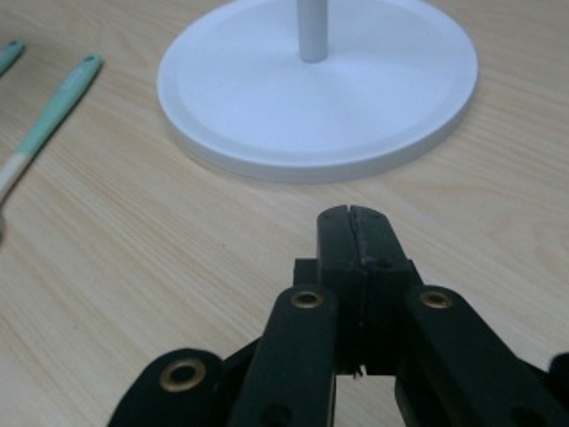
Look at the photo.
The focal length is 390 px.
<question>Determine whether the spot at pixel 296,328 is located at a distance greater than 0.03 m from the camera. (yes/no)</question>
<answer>Yes.</answer>
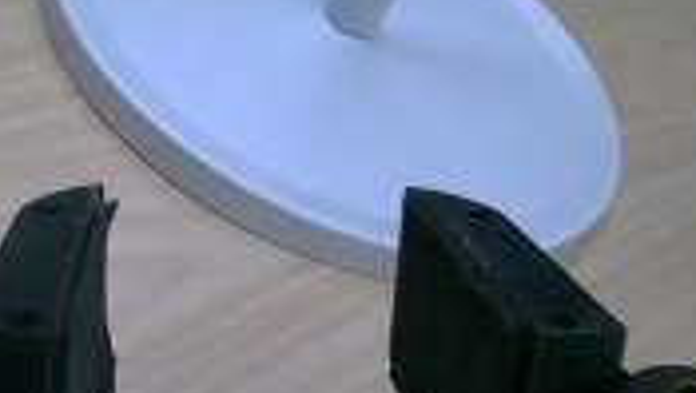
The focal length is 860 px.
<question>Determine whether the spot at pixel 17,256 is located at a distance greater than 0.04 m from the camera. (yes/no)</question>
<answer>Yes.</answer>
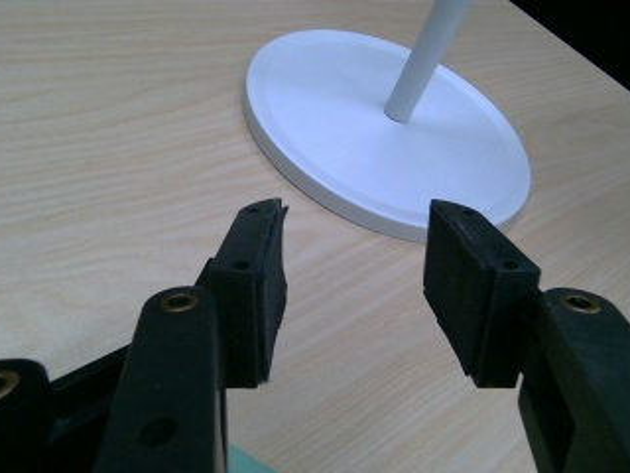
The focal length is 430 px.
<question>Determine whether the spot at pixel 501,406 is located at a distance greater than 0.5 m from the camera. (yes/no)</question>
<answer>No.</answer>
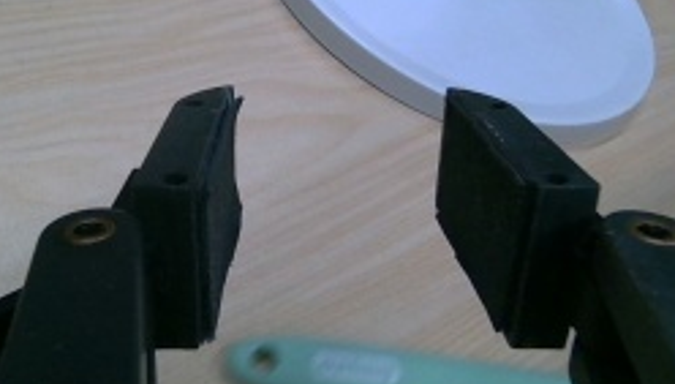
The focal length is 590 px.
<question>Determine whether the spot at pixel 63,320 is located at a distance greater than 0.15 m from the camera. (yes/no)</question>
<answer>No.</answer>
